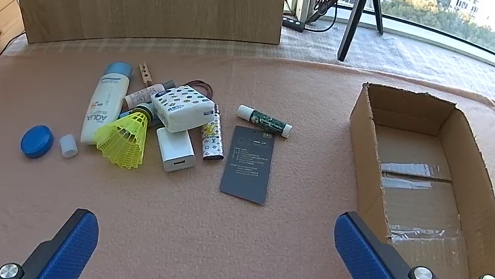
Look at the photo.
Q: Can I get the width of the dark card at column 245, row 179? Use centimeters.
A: 4.9
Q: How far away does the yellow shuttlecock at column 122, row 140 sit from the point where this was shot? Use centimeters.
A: 28.9
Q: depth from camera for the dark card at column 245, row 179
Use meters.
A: 0.294
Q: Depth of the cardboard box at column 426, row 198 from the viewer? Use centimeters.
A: 26.0
